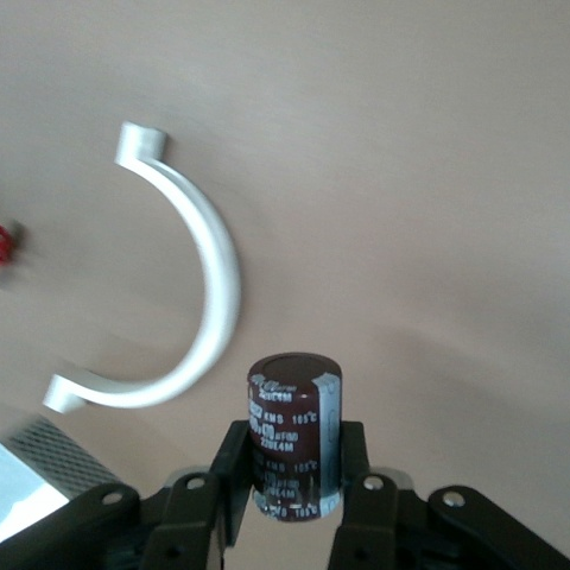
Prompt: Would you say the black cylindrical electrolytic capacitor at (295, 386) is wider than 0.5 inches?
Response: Yes.

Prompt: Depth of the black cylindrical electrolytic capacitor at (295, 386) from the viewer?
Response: 13.6 centimetres.

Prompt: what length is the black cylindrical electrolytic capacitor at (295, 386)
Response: 5.2 centimetres.

